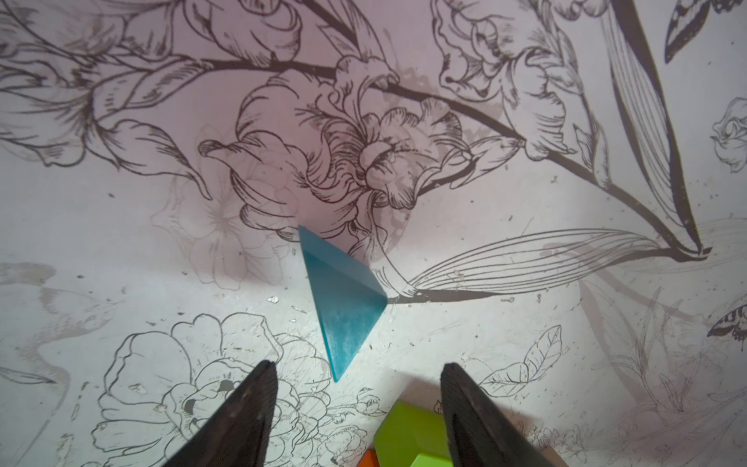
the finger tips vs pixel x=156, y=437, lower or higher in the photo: higher
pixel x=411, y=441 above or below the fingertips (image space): below
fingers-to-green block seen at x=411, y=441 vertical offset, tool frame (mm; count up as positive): -67
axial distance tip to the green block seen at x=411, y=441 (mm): 13
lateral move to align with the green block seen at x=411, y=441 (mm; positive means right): 26
